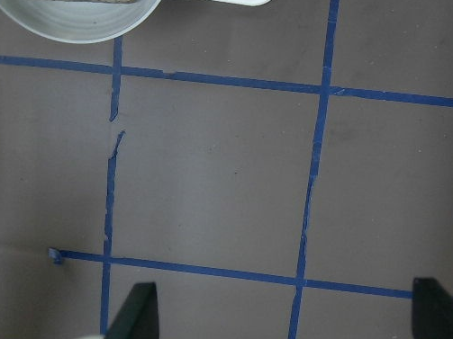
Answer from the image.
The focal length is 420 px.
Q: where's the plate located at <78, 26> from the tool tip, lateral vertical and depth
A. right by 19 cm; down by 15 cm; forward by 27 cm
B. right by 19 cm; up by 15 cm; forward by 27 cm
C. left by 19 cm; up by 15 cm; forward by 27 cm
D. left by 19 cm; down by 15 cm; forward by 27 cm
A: C. left by 19 cm; up by 15 cm; forward by 27 cm
